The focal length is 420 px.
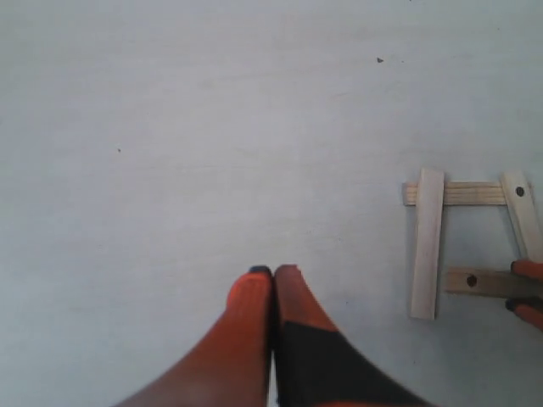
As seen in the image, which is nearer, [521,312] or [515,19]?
[521,312]

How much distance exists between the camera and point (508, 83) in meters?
0.379

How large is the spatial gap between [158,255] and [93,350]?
6.7 cm

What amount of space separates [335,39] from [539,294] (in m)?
0.257

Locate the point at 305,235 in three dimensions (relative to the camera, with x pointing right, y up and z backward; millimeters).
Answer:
(25, -37, -304)

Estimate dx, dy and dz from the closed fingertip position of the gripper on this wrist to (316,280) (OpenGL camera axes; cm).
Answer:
(3.2, -3.6, -17.7)

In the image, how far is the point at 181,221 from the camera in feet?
0.950

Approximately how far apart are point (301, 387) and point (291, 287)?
1.50 inches

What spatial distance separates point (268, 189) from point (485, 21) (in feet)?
0.884

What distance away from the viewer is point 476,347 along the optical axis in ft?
1.005

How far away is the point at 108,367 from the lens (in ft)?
0.847

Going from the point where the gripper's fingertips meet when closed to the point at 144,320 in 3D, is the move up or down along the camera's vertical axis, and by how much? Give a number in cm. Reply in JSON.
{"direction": "down", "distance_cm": 5.5}

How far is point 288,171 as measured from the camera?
12.39 inches

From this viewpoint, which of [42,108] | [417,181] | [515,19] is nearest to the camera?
[42,108]

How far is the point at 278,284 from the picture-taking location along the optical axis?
10.2 cm

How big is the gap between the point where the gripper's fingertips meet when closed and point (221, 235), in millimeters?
176

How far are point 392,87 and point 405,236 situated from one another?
0.126 metres

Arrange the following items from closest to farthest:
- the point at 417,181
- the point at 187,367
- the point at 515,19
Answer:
the point at 187,367, the point at 417,181, the point at 515,19

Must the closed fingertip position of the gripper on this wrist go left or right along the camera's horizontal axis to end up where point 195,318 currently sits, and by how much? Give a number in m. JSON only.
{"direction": "left", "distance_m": 0.050}

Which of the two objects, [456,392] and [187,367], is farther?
[456,392]

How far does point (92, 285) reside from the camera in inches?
10.58

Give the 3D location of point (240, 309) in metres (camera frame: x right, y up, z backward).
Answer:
(-0.006, -0.027, -0.090)

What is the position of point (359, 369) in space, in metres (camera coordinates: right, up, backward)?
(0.015, -0.030, -0.069)

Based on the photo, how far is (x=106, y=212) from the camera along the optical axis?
282 millimetres

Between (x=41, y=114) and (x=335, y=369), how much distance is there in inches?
11.43

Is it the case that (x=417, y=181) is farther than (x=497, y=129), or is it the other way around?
(x=497, y=129)

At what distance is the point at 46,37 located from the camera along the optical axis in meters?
0.307
